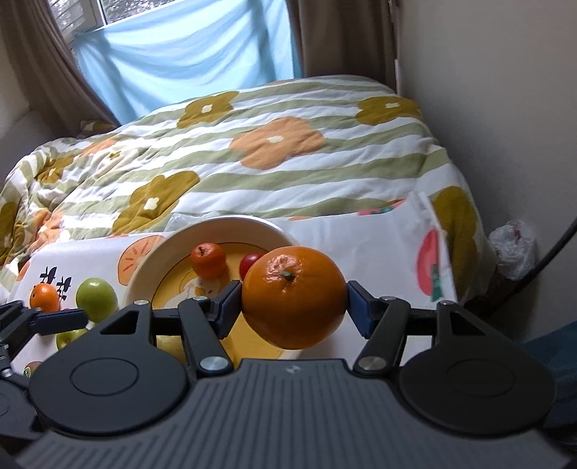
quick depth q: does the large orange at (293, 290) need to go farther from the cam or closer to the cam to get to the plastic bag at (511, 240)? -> farther
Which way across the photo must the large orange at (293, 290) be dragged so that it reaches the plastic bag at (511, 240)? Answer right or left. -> right
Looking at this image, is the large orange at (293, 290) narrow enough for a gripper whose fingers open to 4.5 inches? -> yes
